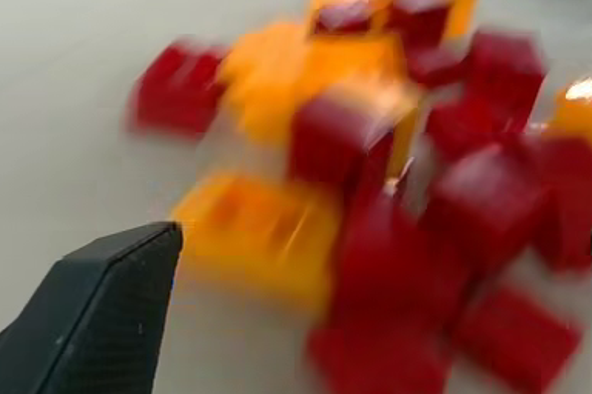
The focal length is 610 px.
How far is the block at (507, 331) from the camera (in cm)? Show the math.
Real span: about 3.1 cm
Endpoints: (472, 306), (561, 371)
Span in the image = sqrt((561 - 472)^2 + (371 - 306)^2) = 110 px
Depth = focal length * real span / span in the image = 610 * 3.1 / 110 = 17.2 cm
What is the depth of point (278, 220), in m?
0.19
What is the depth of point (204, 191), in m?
0.20
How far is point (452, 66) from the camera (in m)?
0.28
